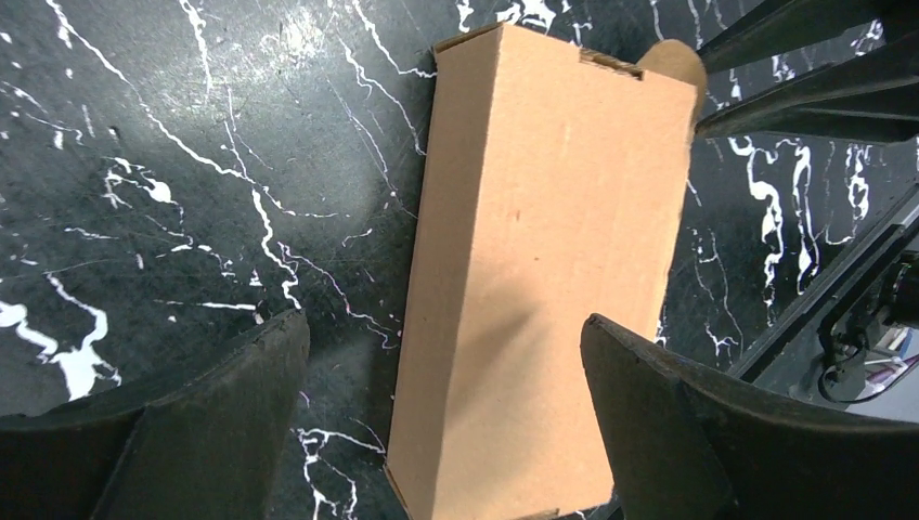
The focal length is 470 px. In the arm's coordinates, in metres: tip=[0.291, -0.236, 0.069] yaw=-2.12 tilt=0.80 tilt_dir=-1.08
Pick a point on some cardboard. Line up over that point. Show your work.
Cardboard: pixel (556, 170)
Going straight down, the gripper lands at: (387, 284)
Error right in the image ≈ 0.041 m
Error up in the image ≈ 0.048 m
Image right, in the arm's axes = (cos(yaw), sin(yaw)) = (cos(-2.12), sin(-2.12)) = (-0.522, -0.853)
Image up, in the arm's axes = (-sin(yaw), cos(yaw)) = (0.853, -0.522)
Move = error right · image right + error up · image up = 0.041 · (-0.522, -0.853) + 0.048 · (0.853, -0.522) = (0.020, -0.060) m
New position = tip + move = (0.291, -0.236) + (0.020, -0.060) = (0.311, -0.296) m
Length of the move = √(0.020² + (-0.060)²) = 0.063 m
Lined up already (within 0.02 m)? 0.063 ≥ 0.02, so no
